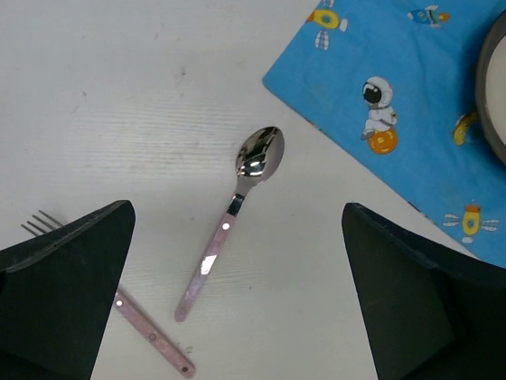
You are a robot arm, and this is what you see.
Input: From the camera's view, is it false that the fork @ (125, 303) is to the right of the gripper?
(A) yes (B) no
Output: A
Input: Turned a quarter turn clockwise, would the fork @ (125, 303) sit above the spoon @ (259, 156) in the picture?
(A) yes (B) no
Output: A
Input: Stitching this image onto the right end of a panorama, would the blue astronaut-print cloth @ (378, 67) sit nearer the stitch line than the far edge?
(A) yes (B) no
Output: B
